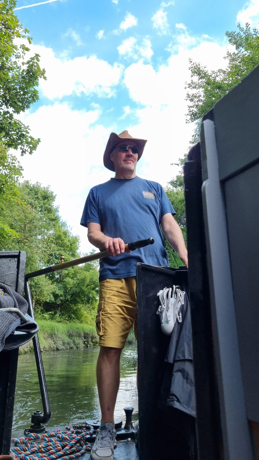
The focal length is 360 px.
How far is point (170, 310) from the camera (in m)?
1.872
